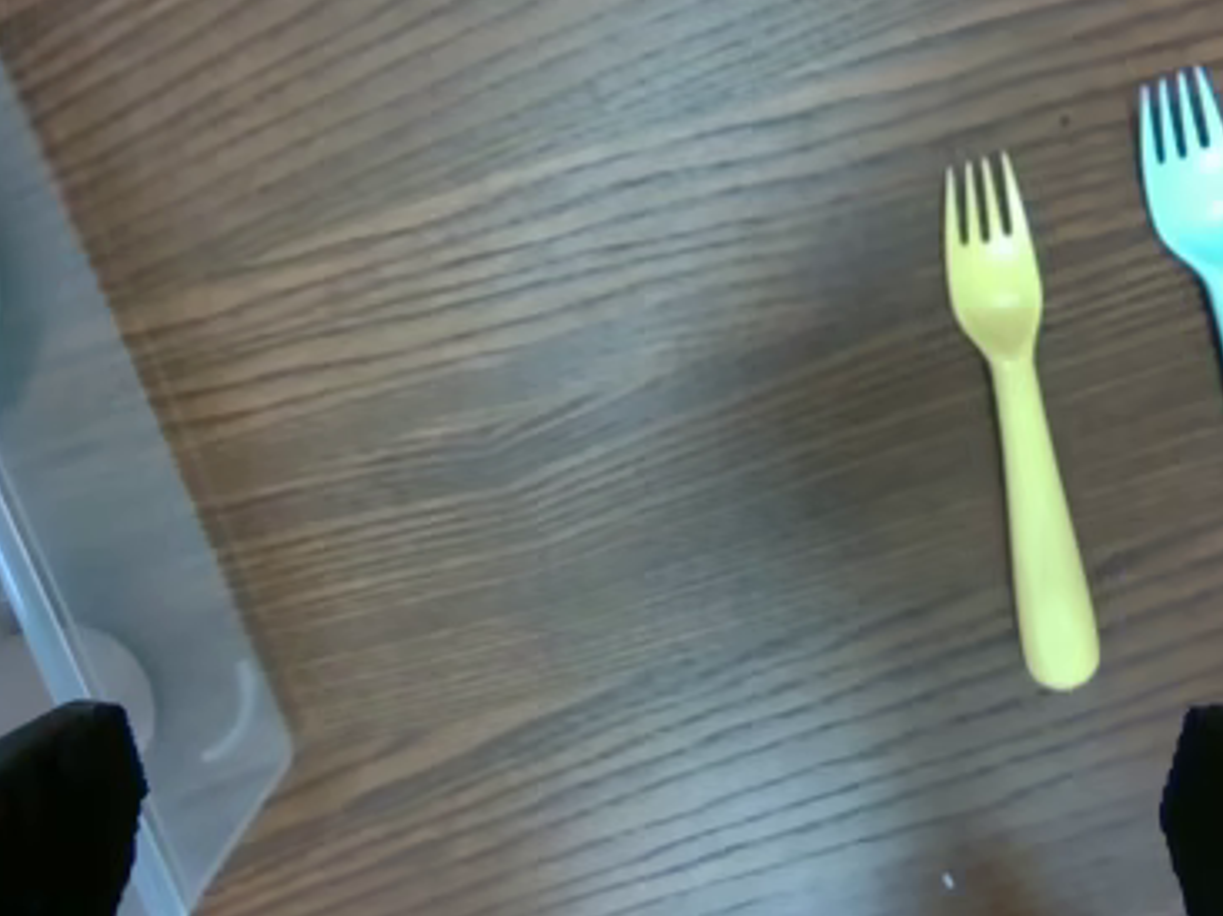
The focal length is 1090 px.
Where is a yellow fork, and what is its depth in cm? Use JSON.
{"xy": [997, 302], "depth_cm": 30.9}
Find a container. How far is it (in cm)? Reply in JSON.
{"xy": [11, 539], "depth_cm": 25.7}
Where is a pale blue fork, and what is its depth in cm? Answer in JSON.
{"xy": [1191, 168], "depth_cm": 29.7}
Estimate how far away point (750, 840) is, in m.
0.352
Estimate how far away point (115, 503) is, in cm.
31.5
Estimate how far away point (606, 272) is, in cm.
33.0
